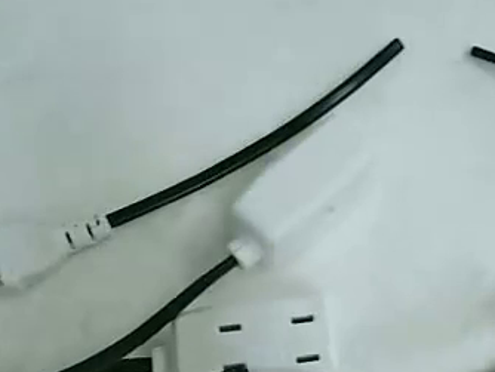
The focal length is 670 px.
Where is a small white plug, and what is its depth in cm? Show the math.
Position in the image: (25, 252)
Edge pixels: (25, 222), (32, 281)
Apparent size = sqrt((32 - 25)^2 + (281 - 222)^2) = 59 px
Physical size ≈ 2.0 cm
Depth = focal length * physical size / apparent size = 670 * 2.0 / 59 = 22.7 cm
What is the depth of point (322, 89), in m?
0.250
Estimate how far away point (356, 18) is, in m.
0.259
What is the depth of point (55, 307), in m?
0.230
